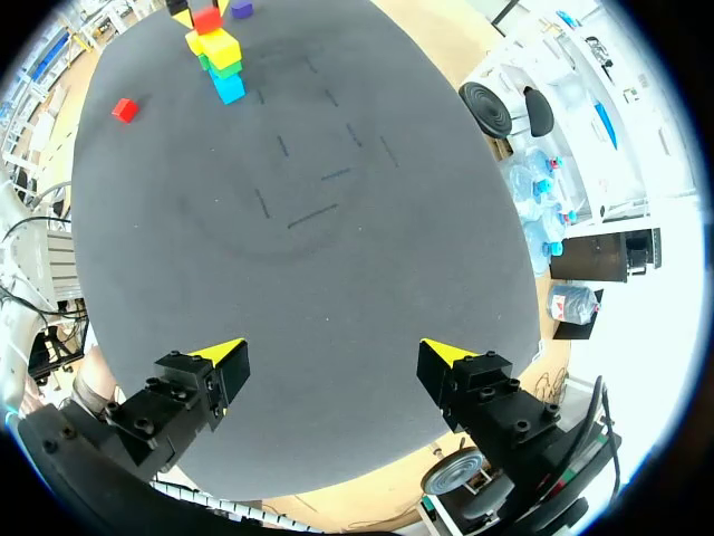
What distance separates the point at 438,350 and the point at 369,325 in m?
0.16

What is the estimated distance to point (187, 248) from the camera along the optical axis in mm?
225

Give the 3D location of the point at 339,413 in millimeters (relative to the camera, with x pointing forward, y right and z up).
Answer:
(246, -4, -187)

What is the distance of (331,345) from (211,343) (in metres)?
0.14

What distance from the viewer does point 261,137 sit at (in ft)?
0.78

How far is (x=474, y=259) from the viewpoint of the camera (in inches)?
10.78

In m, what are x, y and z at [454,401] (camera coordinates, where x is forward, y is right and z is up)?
(0.069, 0.041, -0.052)

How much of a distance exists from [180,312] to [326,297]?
17.4 centimetres

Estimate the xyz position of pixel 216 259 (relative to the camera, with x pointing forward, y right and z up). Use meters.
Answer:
(0.231, -0.137, 0.001)

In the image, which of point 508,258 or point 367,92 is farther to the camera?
point 508,258

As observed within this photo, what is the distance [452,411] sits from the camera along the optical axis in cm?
6.8

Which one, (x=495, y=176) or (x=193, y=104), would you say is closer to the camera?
(x=193, y=104)

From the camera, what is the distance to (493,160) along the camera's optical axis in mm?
283

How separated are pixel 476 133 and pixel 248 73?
34.9 centimetres

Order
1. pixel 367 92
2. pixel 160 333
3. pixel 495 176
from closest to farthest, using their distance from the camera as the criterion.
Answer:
pixel 160 333 < pixel 367 92 < pixel 495 176

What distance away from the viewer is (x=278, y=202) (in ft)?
0.79

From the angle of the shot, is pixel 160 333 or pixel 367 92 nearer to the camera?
pixel 160 333

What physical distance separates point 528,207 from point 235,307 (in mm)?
1039

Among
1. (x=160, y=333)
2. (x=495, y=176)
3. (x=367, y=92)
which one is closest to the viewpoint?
(x=160, y=333)

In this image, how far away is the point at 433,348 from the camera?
0.310 feet

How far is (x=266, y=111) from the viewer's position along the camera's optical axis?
240 mm

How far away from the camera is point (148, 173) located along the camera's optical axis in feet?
0.71

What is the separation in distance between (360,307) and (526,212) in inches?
35.69
